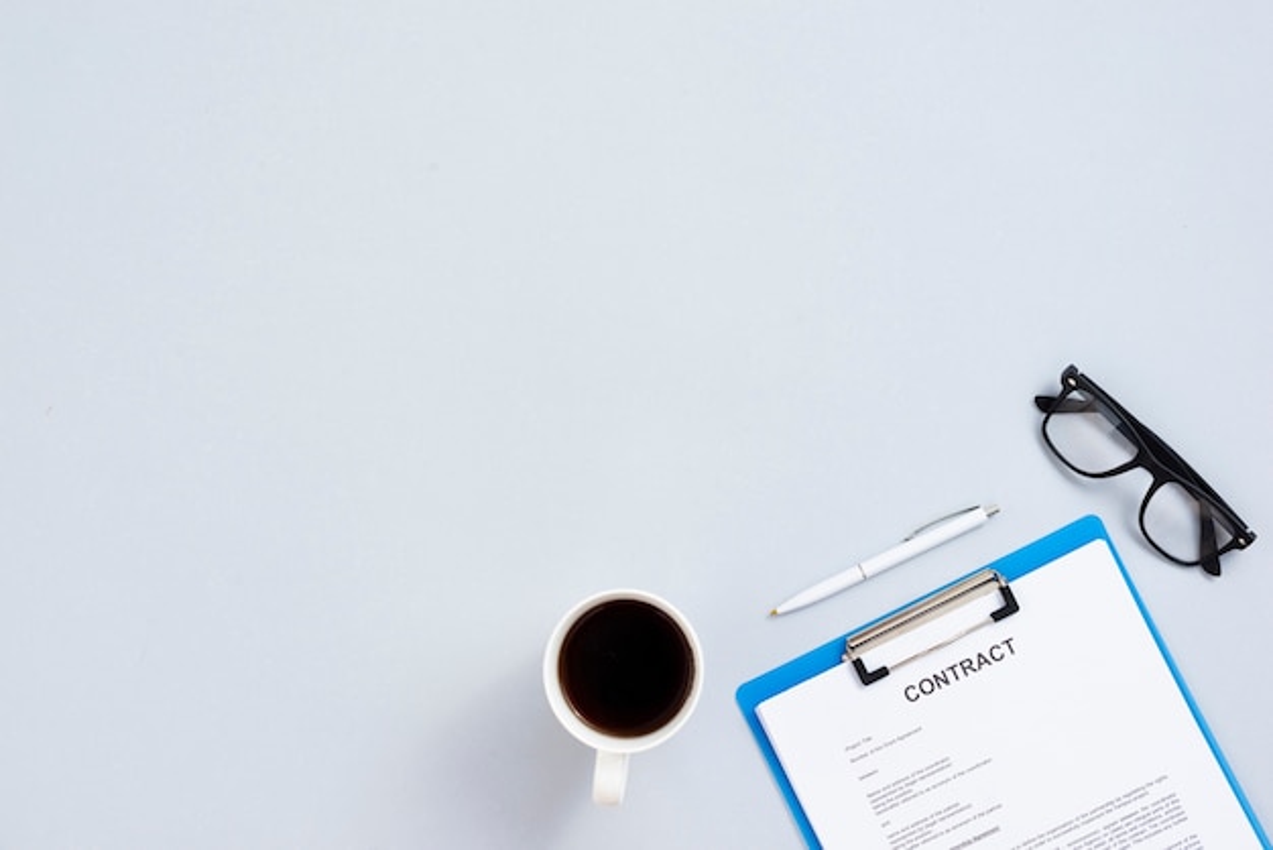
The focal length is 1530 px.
Camera-to-white ballpoint pen seen at (891, 556) range (metres)?
=> approximately 0.843 m
Please report the distance between the lens and the black eyeglass frame seen at (1156, 468). Measure in metres.
=> approximately 0.855 m
From where this photo was taken, how far away is the white ceramic mug seen at (623, 680) (metres)?
=> approximately 0.809 m
is the eyeglasses seen at (1141, 448) closer than 0.6 m to the camera
Return a boolean.
=> false
